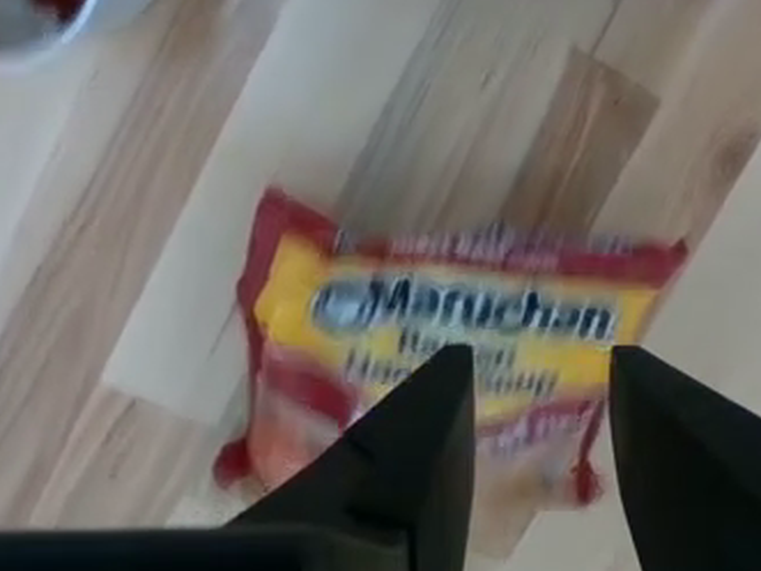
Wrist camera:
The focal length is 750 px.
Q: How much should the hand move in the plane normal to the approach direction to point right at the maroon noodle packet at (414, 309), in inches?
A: 1.1 inches left, 1.5 inches down
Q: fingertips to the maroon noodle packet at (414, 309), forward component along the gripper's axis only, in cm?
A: Approximately 10.8 centimeters
